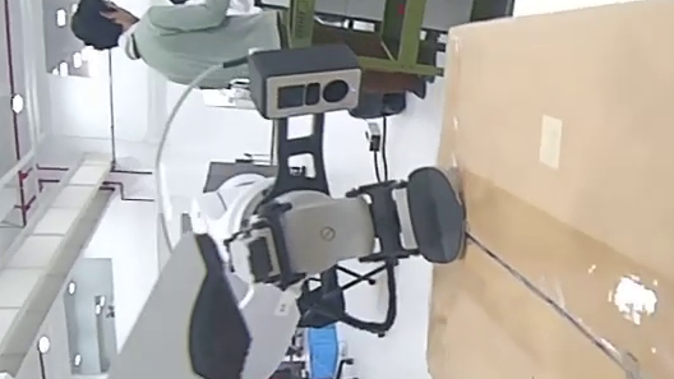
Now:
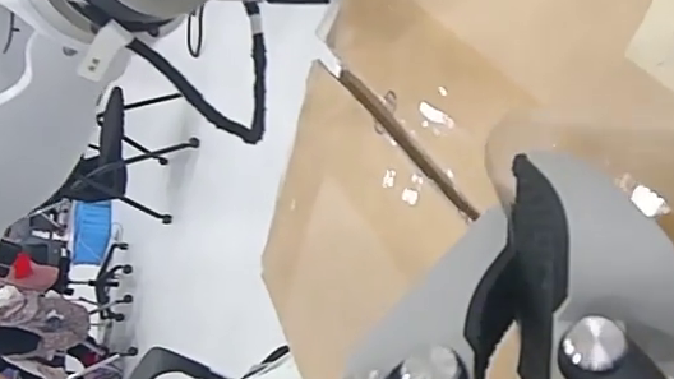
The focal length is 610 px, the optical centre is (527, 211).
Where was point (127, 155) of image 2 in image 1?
[342, 281]
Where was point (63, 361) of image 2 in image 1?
out of view
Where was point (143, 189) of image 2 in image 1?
[358, 309]
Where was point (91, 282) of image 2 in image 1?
out of view
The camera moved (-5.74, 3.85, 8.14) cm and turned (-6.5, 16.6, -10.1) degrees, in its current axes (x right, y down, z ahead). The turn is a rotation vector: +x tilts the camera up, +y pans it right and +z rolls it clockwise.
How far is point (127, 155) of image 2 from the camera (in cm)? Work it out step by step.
In image 1: (342, 281)
Lens distortion: small
With the camera's turn undone = (342, 281) rotated by (6.5, -16.6, 10.1) degrees = (121, 161)
Shift in x = 121 - 127 = -6 px, too small to triangulate
Depth ≈ 344.1 cm
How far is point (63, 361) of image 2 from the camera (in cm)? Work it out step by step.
In image 1: out of view, so can't triangulate
Depth ≈ 335.6 cm
